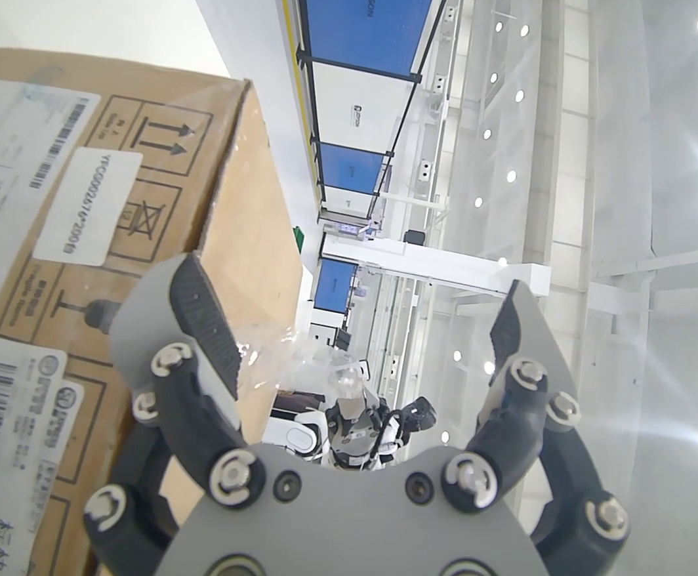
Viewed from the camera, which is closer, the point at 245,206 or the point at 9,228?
the point at 9,228

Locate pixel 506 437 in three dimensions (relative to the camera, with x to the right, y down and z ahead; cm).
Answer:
(3.4, 3.3, 7.0)

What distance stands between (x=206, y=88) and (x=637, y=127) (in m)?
5.560

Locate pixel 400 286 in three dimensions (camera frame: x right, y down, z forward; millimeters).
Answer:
(1161, -43, 7024)

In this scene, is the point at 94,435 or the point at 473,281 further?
the point at 473,281

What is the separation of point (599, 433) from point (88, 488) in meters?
5.536

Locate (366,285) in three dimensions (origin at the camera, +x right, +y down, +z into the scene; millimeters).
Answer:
(408, -75, 7165)

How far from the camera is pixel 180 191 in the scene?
116 mm

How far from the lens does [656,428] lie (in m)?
3.333

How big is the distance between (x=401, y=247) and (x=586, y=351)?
338.3 centimetres

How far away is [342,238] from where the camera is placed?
6476mm

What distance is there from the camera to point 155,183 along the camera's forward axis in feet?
0.379

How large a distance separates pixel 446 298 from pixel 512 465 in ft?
22.673

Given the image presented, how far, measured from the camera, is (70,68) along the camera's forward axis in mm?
121

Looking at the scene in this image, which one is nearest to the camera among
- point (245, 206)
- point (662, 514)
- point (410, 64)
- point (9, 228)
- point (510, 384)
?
point (510, 384)

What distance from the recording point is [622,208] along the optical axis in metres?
3.902

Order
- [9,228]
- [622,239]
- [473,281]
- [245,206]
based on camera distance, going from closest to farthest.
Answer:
[9,228] < [245,206] < [622,239] < [473,281]

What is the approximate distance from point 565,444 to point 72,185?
7.02 inches

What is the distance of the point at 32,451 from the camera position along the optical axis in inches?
3.78

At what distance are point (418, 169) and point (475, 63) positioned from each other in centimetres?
260.2

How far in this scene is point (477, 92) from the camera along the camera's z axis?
243.21 inches

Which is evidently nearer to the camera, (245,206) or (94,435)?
(94,435)

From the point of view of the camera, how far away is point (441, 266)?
586.8 centimetres
